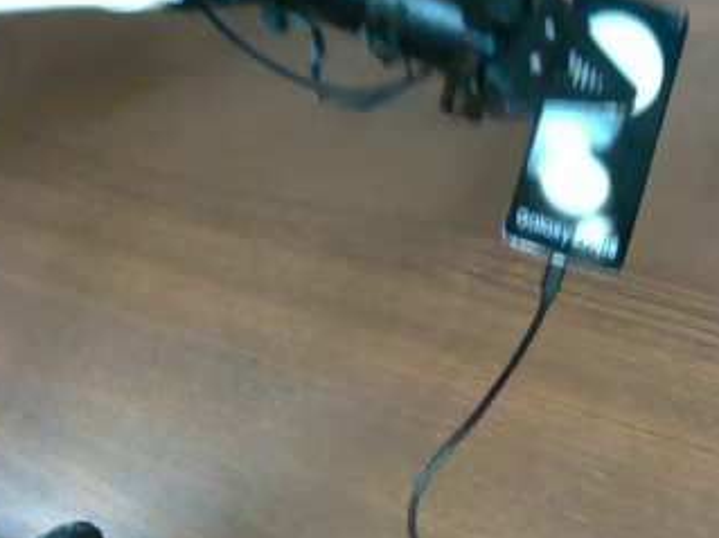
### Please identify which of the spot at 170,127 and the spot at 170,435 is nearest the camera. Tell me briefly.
The spot at 170,435, I think.

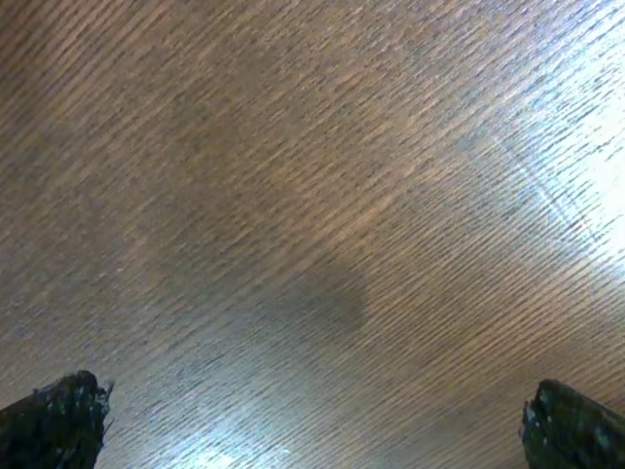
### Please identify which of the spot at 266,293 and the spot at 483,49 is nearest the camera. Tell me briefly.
The spot at 483,49, I think.

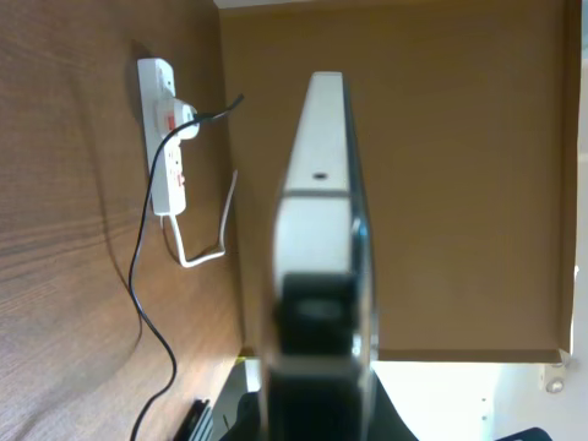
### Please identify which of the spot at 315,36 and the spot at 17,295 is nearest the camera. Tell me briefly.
The spot at 17,295, I think.

